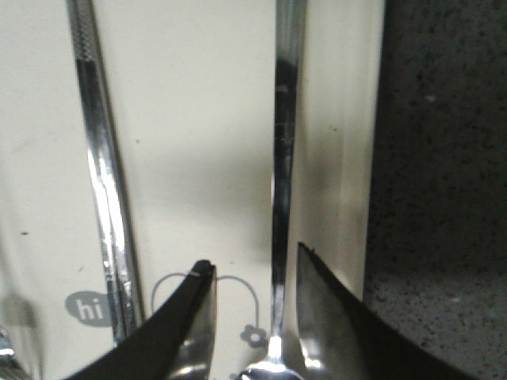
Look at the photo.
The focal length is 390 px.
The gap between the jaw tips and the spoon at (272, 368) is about 6.9 cm.
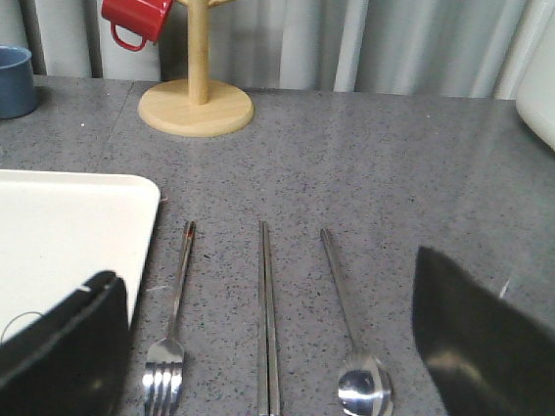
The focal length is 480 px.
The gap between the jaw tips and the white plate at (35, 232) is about 36.4 cm.
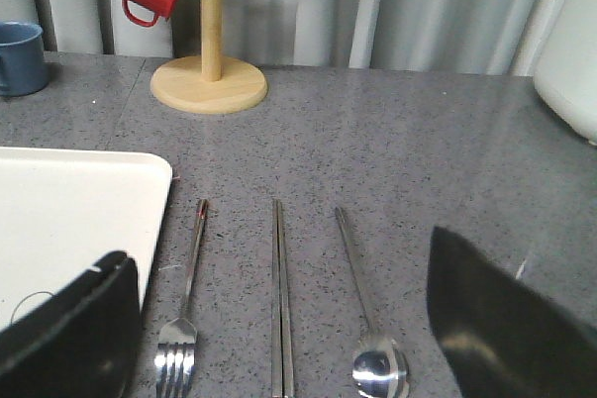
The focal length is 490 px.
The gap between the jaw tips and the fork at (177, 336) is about 23.0 cm.
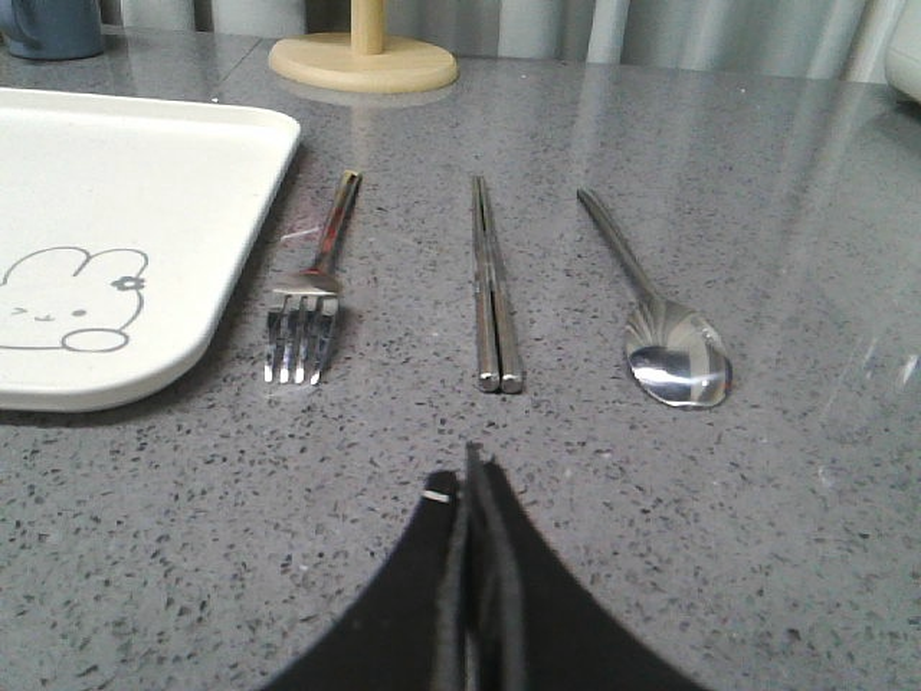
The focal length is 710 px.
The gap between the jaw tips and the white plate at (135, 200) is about 27.5 cm.
